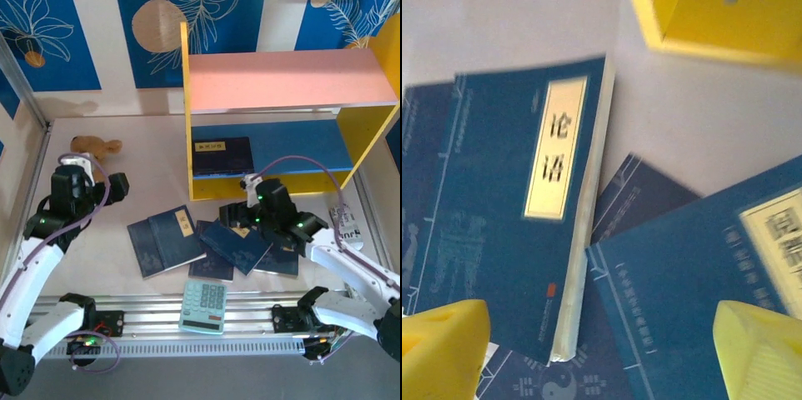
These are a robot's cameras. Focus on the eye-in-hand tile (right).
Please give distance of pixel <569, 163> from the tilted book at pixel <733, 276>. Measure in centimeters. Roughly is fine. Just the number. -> 11
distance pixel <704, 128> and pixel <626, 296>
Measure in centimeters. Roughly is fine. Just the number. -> 11
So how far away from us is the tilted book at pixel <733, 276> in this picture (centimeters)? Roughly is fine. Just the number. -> 16
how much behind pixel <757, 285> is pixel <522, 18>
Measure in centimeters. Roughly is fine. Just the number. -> 11
